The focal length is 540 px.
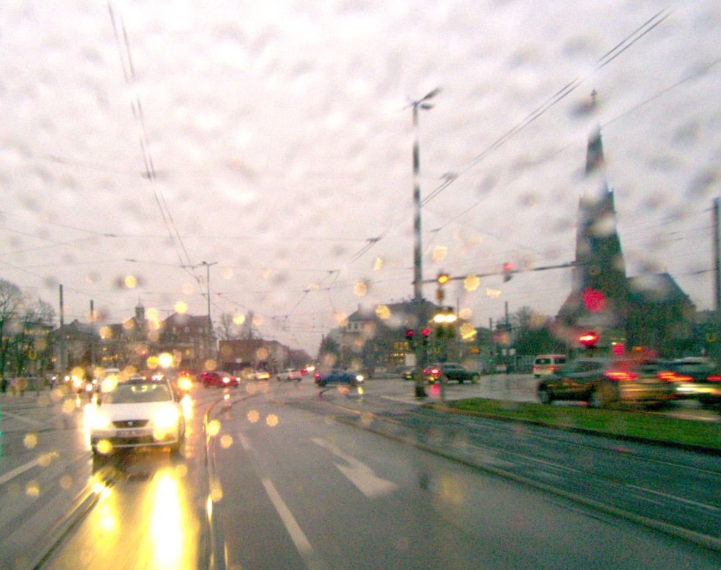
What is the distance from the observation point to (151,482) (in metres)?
7.39

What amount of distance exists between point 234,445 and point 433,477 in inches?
200

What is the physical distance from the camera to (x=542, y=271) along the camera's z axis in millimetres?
28322

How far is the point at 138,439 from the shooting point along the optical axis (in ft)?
29.5

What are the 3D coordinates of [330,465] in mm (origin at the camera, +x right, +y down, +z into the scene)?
(-543, 3037, 8967)

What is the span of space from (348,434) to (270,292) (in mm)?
22100

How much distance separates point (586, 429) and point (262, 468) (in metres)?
7.90

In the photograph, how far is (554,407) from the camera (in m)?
18.3

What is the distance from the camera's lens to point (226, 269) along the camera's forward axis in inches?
833

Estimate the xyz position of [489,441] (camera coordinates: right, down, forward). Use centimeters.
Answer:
(249, 324, 1167)

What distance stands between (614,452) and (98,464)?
366 inches

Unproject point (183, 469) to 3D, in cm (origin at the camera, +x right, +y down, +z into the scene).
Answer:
(-297, 307, 837)

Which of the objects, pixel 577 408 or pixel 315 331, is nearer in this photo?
pixel 577 408

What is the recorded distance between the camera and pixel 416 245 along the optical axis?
2672cm

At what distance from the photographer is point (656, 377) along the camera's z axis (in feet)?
55.4

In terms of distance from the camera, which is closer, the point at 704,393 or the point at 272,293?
the point at 704,393

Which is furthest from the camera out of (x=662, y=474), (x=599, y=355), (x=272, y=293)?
(x=599, y=355)

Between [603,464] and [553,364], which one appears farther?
[553,364]

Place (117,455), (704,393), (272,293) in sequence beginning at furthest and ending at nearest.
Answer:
(272,293)
(704,393)
(117,455)

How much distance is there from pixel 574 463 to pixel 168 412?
7130mm

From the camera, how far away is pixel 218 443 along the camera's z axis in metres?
11.5

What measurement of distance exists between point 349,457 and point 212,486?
3079 mm

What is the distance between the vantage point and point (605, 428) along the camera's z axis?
13.2m
